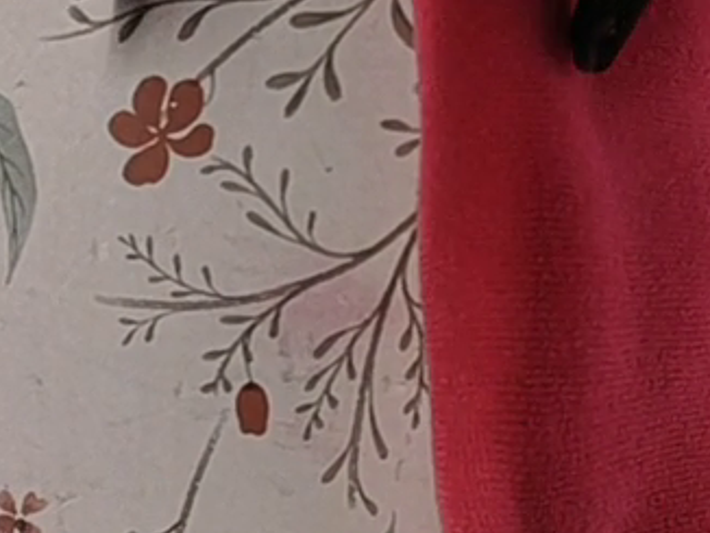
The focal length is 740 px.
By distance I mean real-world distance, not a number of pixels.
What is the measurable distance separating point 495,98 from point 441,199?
1.9cm

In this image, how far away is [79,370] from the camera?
0.376 ft

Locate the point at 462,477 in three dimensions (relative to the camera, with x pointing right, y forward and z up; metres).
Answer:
(0.015, 0.102, -0.030)

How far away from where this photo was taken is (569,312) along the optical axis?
10.9 centimetres

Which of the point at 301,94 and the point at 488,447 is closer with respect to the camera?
the point at 488,447

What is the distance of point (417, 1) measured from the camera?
0.388 feet

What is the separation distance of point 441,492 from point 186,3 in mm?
91

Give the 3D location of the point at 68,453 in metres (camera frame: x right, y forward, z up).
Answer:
(-0.047, 0.113, -0.030)

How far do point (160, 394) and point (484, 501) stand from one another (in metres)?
0.053

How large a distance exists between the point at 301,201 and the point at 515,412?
0.048 meters

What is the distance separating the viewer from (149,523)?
11.3cm

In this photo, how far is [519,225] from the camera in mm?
110

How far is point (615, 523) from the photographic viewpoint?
4.17 inches

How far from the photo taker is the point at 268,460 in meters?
0.117

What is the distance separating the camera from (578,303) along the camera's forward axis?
110 millimetres

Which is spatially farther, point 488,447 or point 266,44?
point 266,44

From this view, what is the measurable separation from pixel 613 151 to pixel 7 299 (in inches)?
4.07

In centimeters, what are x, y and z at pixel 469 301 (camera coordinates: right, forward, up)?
(1.7, 10.7, -0.5)

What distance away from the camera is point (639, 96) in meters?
0.119

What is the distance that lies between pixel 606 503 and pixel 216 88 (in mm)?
92
